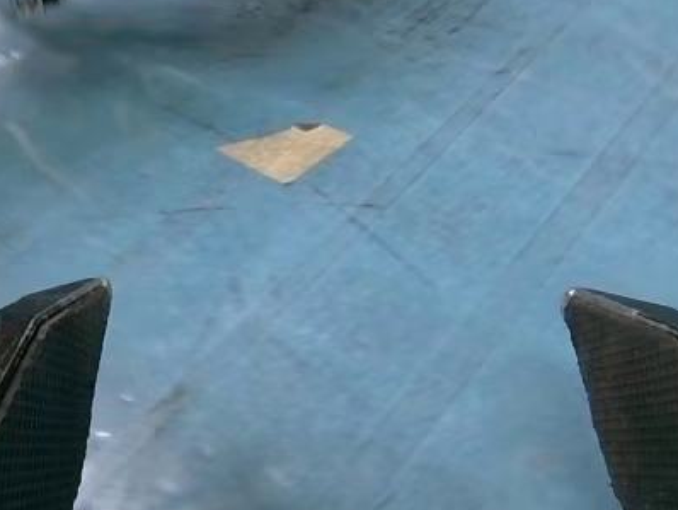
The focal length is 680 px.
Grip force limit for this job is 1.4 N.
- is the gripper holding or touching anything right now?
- No, nothing between the fingers
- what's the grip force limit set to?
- 1.4 N
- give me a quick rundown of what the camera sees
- A blue, scuffed surface fills most of the view, with dark streaks and lines across it. A flat tan piece that looks like paper or card lies in the upper part of the frame, left of center. Two dark textured gripper fingers show at the lower left and lower right.
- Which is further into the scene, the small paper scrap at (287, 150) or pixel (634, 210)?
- The small paper scrap at (287, 150)
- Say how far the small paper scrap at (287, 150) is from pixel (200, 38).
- 6.9 centimetres
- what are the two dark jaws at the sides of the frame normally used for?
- They close together to grip and pick up objects.
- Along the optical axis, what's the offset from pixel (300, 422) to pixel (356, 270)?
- 2.2 centimetres
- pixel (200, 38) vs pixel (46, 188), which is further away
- Pixel (200, 38)
